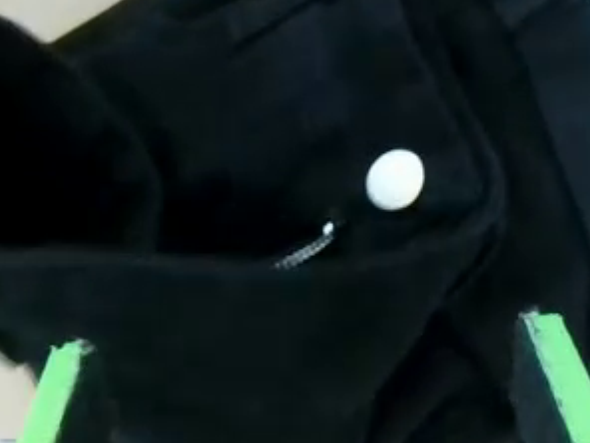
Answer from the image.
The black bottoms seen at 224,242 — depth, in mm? 229 mm.
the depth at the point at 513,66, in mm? 217 mm.
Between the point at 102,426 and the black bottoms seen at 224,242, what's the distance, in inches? 4.0 in.
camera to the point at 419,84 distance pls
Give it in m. 0.204 m.
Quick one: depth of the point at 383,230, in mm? 208 mm.
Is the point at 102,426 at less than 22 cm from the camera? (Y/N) Y.
